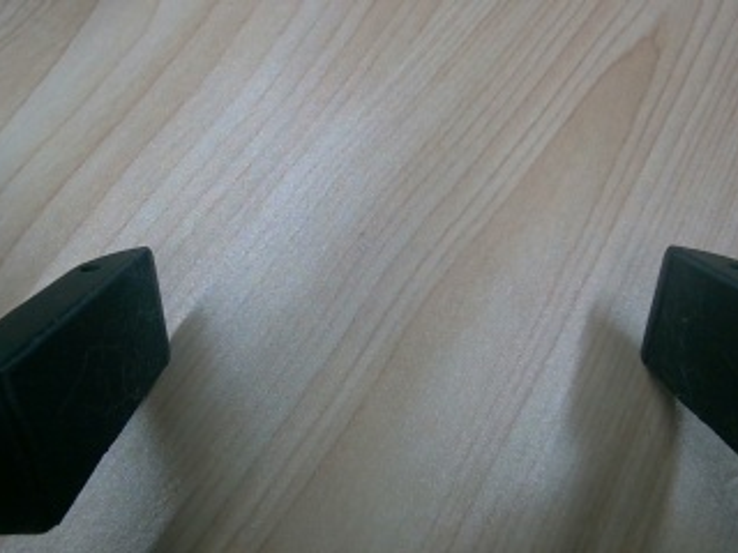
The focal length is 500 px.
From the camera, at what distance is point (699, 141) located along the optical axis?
11.6 centimetres

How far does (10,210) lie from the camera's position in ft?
0.35

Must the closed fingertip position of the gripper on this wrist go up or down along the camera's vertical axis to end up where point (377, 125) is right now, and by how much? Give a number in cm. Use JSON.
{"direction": "up", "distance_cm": 3.7}

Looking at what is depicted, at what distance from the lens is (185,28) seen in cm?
12.9

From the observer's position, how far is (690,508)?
8.7 centimetres

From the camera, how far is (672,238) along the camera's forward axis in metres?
0.11

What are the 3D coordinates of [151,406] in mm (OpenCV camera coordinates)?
(-40, 24, 93)

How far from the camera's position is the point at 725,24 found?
0.431ft

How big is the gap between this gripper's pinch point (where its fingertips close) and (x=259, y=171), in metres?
0.04

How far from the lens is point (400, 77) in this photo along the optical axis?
12.3 centimetres

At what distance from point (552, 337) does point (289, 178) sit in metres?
0.07

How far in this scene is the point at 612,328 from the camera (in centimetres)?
9.9

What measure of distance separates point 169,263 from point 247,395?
3.3 centimetres

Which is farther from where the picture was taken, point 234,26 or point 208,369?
point 234,26

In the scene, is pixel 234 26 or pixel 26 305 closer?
pixel 26 305

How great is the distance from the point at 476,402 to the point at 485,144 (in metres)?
0.06

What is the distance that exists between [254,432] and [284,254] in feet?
0.12

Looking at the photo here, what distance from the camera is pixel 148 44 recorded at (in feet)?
0.42

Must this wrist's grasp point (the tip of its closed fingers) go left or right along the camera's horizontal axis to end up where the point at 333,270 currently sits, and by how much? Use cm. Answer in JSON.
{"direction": "left", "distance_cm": 1.8}

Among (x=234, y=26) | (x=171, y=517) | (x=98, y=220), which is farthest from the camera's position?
(x=234, y=26)

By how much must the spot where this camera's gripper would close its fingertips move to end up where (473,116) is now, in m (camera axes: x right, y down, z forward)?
(0.014, -0.040, 0.007)

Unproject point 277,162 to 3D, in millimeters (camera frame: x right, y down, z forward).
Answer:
(-21, -26, 113)

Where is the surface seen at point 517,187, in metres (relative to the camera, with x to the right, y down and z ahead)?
(0.033, -0.020, 0.111)

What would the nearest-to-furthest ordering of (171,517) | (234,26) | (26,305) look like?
(26,305) → (171,517) → (234,26)

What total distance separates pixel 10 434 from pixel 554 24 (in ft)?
0.47

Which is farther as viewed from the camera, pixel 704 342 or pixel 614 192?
pixel 614 192

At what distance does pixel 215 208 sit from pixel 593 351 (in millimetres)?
83
